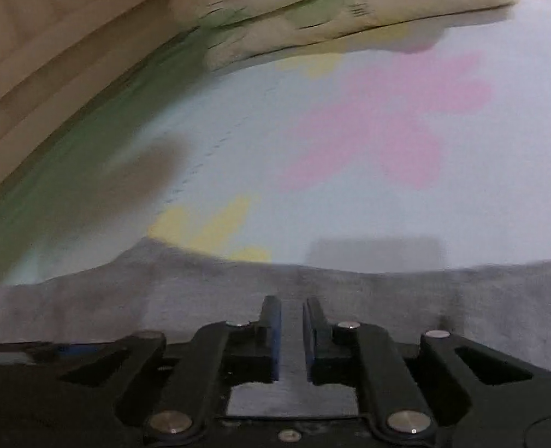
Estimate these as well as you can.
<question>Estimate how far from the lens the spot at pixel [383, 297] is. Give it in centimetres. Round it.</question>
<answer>26 centimetres</answer>
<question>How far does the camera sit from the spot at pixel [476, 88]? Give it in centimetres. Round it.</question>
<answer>41 centimetres</answer>
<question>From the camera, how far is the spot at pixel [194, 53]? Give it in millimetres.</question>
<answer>1021 millimetres</answer>
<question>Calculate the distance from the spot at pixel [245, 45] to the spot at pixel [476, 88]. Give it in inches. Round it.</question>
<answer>20 inches</answer>
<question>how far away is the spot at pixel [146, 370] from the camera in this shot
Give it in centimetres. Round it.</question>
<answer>8 centimetres</answer>
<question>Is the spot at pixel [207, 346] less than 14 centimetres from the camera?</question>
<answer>Yes</answer>
